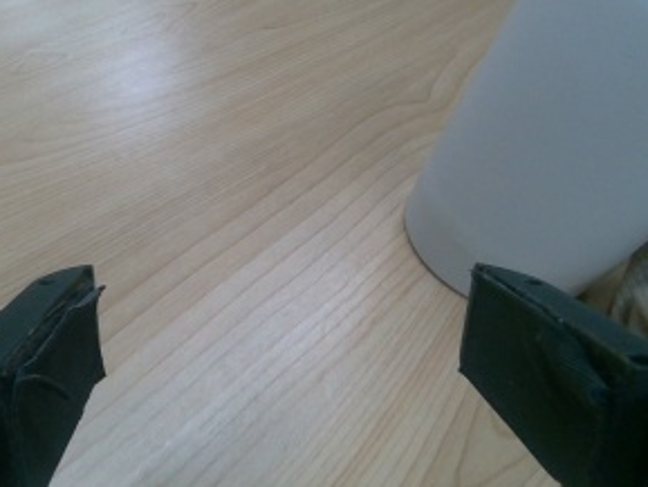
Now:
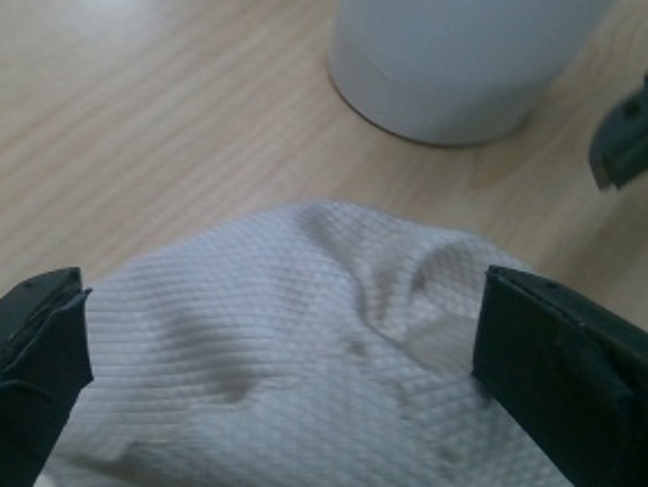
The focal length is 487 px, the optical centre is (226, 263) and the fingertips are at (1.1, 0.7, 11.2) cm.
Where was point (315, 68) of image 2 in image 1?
[395, 231]
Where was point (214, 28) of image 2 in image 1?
[304, 188]
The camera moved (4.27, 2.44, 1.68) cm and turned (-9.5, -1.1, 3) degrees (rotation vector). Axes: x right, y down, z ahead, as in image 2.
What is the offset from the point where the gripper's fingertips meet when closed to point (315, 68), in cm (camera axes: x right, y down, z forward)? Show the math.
In image 1: (395, 231)
Lens distortion: small
Without the rotation = (395, 231) rotated by (9.5, 1.1, -3) degrees = (406, 138)
Disparity in x = 406 - 315 = 91 px
Pixels from centre = 406 - 226 = 180 px
Depth = (focal length * move right - pixels from centre * move ahead) / disparity = (487 * 4.27 - 180 * 1.68) / 91 = (2079.49 - 302.4) / 91 = 1777.09 / 91 = 19.5 cm
Right of the camera = (x - centre x) * depth / focal length = (315 - 226) * 19.5 / 487 = 3.6 cm
Down from the camera = (y - centre y) * depth / focal length = (68 - 263) * 19.5 / 487 = -7.8 cm
Offset = (right, down, depth) - fingertips = (3.6, -7.8, 19.5) - (1.1, 0.7, 11.2) = (2.5, -8.5, 8.3) cm
Would closing now pinch that exact spot? no
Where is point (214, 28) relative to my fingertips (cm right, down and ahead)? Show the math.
In image 1: (304, 188)
Lens distortion: small
Without the rotation = (304, 188) rotated by (9.5, 1.1, -3) degrees = (311, 97)
Disparity in x = 311 - 214 = 97 px
Pixels from centre = 311 - 226 = 85 px
Depth = (focal length * move right - pixels from centre * move ahead) / disparity = (487 * 4.27 - 85 * 1.68) / 97 = (2079.49 - 142.8) / 97 = 1936.69 / 97 = 20.0 cm
Right of the camera = (x - centre x) * depth / focal length = (214 - 226) * 20.0 / 487 = -0.5 cm
Down from the camera = (y - centre y) * depth / focal length = (28 - 263) * 20.0 / 487 = -9.7 cm
Offset = (right, down, depth) - fingertips = (-0.5, -9.7, 20.0) - (1.1, 0.7, 11.2) = (-1.6, -10.4, 8.8) cm
Would closing now pinch that exact spot? no
